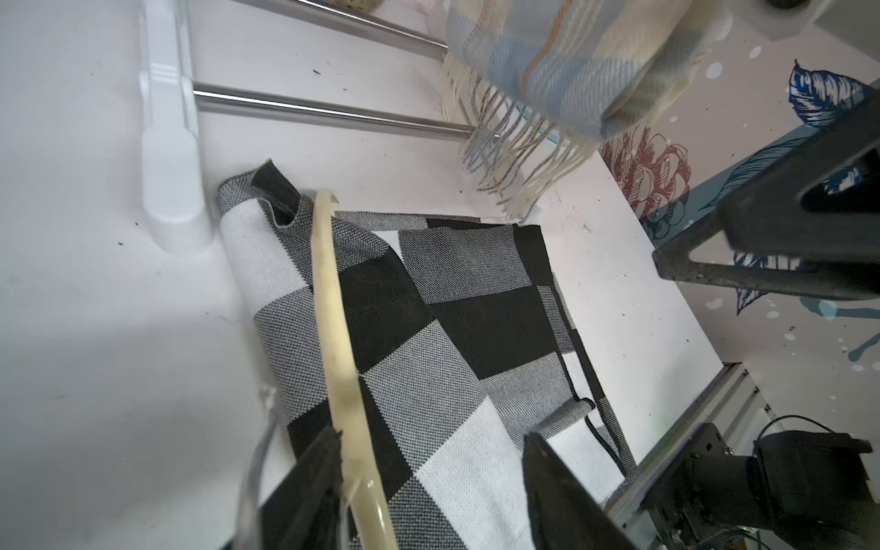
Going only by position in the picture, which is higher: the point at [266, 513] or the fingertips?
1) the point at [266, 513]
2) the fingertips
2

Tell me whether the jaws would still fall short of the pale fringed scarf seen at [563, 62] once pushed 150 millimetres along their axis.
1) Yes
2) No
1

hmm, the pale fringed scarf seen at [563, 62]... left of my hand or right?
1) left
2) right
2

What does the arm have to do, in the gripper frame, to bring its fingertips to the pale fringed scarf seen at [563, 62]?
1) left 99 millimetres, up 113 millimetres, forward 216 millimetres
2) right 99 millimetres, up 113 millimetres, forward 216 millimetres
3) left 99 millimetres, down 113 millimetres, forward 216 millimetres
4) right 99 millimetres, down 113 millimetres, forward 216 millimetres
2

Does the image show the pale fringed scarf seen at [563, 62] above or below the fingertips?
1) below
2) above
2

